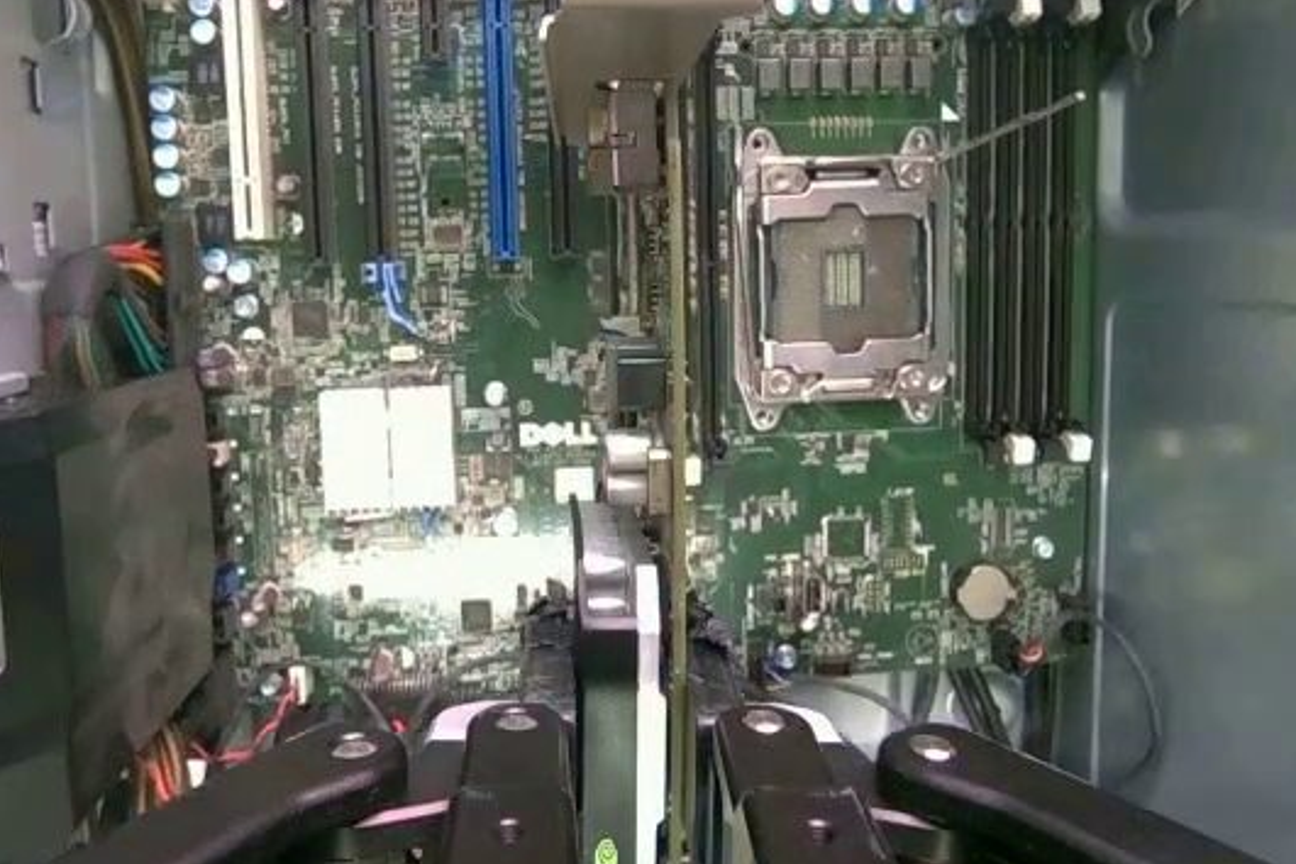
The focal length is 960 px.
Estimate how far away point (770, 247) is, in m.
0.33
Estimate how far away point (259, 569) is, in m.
0.33
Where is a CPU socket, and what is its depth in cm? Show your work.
Location: (840, 294)
Edge pixels: (842, 157), (842, 401)
Span in the image = 401 - 157 = 244 px
Physical span: about 8.3 cm
Depth = focal length * physical span / span in the image = 960 * 8.3 / 244 = 32.7 cm
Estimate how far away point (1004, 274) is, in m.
0.33
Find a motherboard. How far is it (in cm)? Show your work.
Location: (435, 318)
Edge pixels: (200, 254), (1090, 215)
Span in the image = sqrt((1090 - 200)^2 + (254 - 215)^2) = 891 px
Physical span: about 30.4 cm
Depth = focal length * physical span / span in the image = 960 * 30.4 / 891 = 32.8 cm
